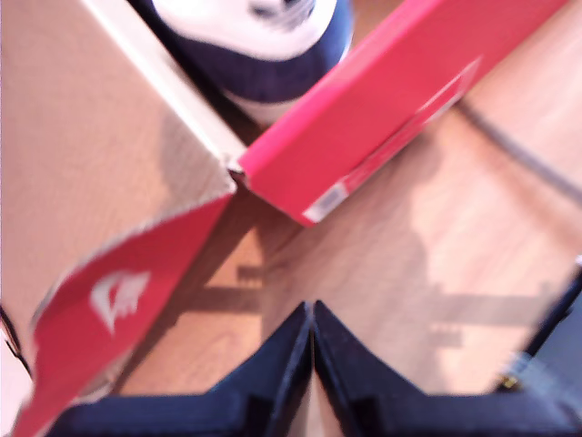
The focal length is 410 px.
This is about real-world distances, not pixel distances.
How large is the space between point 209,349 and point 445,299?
12.4 centimetres

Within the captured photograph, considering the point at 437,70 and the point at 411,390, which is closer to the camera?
the point at 411,390

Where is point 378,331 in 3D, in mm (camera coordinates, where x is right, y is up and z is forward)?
(38, -52, 205)

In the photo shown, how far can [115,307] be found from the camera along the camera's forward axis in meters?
0.11

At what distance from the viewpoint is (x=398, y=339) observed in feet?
0.66

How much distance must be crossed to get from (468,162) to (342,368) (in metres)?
0.15

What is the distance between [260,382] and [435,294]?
0.454ft

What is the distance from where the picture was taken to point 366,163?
0.541 ft

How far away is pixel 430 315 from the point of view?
200mm

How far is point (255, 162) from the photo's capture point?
0.296 feet

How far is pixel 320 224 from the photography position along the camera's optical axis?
8.50 inches

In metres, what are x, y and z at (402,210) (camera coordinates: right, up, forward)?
(0.051, 0.008, 0.207)

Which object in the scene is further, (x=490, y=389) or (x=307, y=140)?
(x=490, y=389)

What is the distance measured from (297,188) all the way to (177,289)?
13.4 centimetres

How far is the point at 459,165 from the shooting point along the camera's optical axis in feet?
0.67

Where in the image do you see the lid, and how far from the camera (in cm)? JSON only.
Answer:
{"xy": [99, 309], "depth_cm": 10.4}

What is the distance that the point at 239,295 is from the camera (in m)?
0.22

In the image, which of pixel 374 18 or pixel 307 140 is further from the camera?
pixel 374 18
